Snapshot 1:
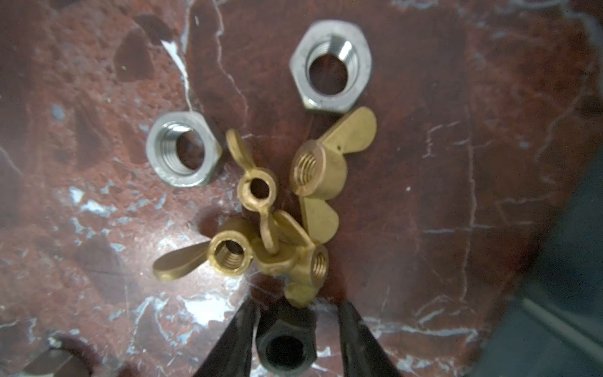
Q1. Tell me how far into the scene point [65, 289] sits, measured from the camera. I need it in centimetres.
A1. 9.7 cm

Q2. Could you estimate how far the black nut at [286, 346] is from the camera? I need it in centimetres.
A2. 9.1 cm

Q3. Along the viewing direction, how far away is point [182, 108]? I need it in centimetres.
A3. 8.1 cm

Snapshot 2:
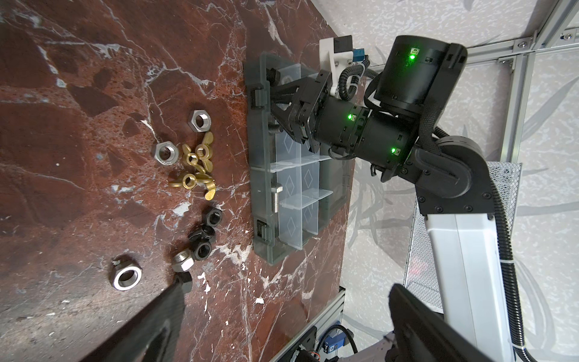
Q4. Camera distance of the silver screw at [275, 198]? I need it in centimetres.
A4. 33.8 cm

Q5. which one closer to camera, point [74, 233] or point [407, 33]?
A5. point [74, 233]

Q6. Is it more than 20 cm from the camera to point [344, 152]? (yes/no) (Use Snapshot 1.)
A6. no

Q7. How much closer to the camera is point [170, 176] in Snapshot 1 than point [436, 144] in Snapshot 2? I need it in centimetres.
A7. 12.8 cm

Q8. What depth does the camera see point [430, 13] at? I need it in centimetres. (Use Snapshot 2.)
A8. 44.8 cm

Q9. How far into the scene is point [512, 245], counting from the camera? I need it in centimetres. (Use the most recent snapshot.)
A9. 49.8 cm

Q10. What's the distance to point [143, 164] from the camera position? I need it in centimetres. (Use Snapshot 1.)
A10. 8.5 cm

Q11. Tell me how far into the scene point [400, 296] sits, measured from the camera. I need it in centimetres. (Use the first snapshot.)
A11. 9.5 cm

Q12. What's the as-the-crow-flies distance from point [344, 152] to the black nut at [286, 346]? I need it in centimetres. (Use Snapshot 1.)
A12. 7.9 cm

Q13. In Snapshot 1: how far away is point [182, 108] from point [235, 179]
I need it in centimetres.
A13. 3.1 cm

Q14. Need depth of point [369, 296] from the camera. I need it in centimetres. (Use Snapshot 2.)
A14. 70.4 cm

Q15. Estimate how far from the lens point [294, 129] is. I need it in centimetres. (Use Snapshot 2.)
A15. 26.1 cm

